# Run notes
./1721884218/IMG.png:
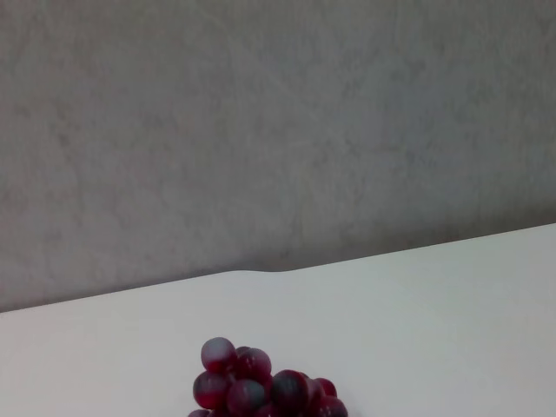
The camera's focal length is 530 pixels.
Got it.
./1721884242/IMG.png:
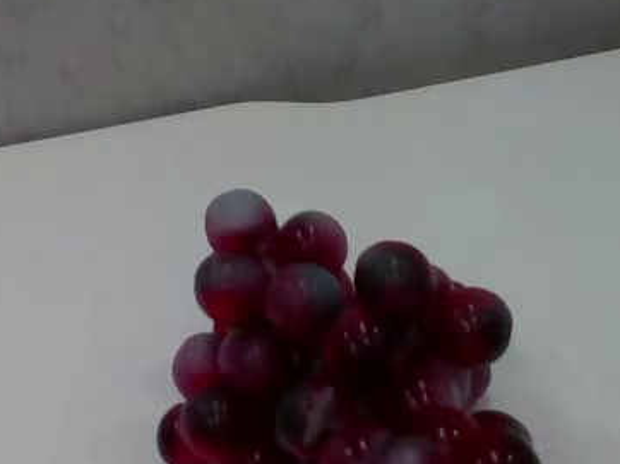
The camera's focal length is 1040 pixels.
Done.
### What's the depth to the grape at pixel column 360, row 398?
21.9cm

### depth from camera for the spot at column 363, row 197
39.3cm

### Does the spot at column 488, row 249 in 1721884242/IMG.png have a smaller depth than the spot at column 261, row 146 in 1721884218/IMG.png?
yes

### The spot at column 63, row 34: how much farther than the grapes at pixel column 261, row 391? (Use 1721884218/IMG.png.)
20.3cm

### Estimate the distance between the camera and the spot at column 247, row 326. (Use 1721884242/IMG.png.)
23.6cm

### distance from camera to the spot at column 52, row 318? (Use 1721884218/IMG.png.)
47.0cm

